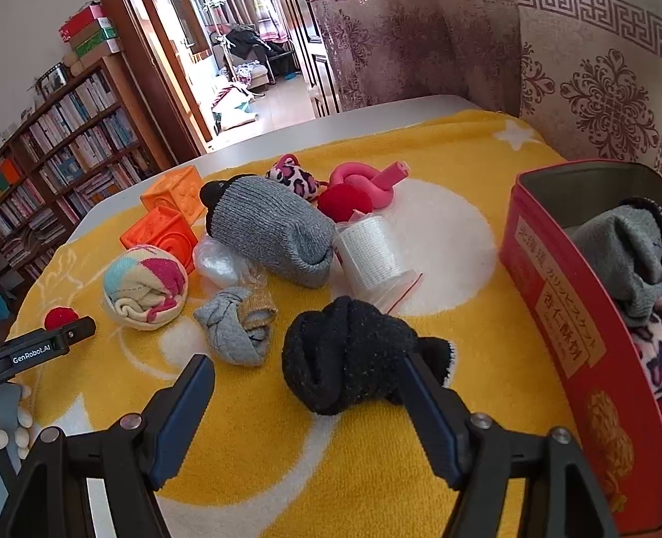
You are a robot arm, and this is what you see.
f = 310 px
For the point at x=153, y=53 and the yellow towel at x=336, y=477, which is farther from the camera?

the point at x=153, y=53

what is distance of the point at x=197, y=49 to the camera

301.1 centimetres

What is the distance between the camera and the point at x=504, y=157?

27.6 centimetres

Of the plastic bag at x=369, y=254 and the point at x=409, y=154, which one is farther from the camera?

the point at x=409, y=154

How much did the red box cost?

The photo doesn't show what the red box cost, so I can't tell.

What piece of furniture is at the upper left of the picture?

A wooden bookshelf full of books

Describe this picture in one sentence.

Black gripper jaws reach over a table covered with a yellow and white cloth, where rolled-up socks and other small items lie beside a red box, with a bookshelf and a doorway behind.

